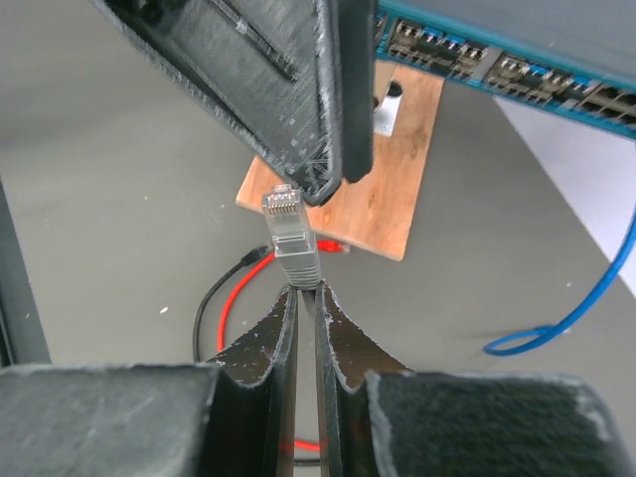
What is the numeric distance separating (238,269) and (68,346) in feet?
0.638

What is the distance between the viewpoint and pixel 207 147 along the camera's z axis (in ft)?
1.684

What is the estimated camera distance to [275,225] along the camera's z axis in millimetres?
127

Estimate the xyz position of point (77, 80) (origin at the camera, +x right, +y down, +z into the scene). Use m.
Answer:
(-0.324, -0.216, 0.517)

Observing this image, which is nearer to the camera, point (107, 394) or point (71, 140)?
point (107, 394)

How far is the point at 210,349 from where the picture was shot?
0.426 metres

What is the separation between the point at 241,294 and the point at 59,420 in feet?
1.401

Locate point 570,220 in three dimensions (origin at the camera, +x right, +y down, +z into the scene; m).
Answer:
(0.376, -0.032, 0.573)

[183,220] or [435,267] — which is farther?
[435,267]

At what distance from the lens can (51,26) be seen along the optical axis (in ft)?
1.772

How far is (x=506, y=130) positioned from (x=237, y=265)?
470mm

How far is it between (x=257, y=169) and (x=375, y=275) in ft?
0.664

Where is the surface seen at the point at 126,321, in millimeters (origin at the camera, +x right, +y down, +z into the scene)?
(-209, 87, 423)

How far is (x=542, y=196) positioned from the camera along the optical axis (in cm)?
57.9

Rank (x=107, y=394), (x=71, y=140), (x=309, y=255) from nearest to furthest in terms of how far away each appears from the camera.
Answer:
(x=107, y=394), (x=309, y=255), (x=71, y=140)

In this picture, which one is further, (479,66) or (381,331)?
(381,331)

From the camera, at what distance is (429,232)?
52.4 cm

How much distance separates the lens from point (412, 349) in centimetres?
46.4

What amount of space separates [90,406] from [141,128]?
544 millimetres

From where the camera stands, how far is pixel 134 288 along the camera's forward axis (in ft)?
1.430

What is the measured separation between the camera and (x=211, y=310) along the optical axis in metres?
0.441

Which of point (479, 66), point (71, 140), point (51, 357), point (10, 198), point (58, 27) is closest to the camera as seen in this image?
point (479, 66)

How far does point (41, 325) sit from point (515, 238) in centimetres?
59.5
